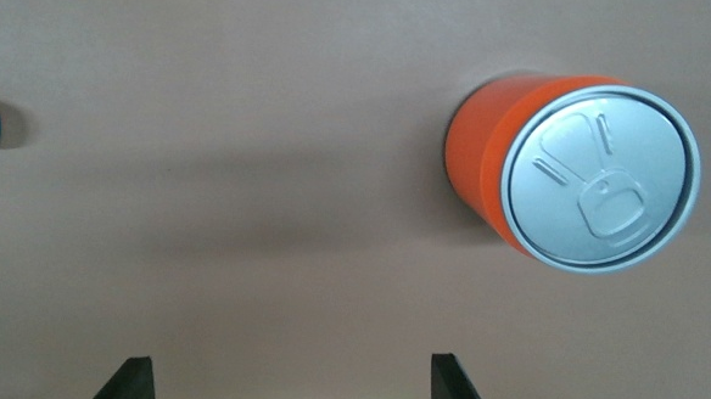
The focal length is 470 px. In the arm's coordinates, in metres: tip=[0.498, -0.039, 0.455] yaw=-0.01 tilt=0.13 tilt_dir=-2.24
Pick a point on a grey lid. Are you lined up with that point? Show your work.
Grey lid: at (602, 173)
Spot straight below the gripper: (341, 158)
Error right in the picture ≈ 0.230 m
Error up in the picture ≈ 0.017 m, after correcting for the viewing angle (in raw pixels, the point is below the landing spot)
Picture right, in the arm's axes = (cos(yaw), sin(yaw)) = (cos(-0.01), sin(-0.01)) = (1.000, -0.010)
Picture up, in the arm's axes = (-sin(yaw), cos(yaw)) = (0.010, 1.000)
Move = error right × picture right + error up × picture up = 0.230 × (1.000, -0.010) + 0.017 × (0.010, 1.000) = (0.230, 0.015) m
Target = tip + move = (0.498, -0.039) + (0.230, 0.015) = (0.728, -0.024) m
Distance to move = √(0.230² + 0.015²) = 0.230 m
Lined up (within 0.02 m)? 0.230 ≥ 0.02, so no
